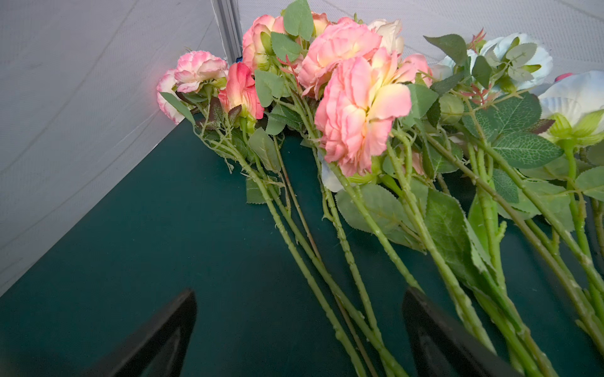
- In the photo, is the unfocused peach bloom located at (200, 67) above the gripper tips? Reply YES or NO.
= YES
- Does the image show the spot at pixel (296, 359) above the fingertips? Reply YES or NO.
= NO
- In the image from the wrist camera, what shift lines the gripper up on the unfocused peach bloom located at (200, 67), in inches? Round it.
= 5 to the left and 4 up
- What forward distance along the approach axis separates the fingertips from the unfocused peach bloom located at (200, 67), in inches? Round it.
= 9
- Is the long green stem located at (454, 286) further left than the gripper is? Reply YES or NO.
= NO
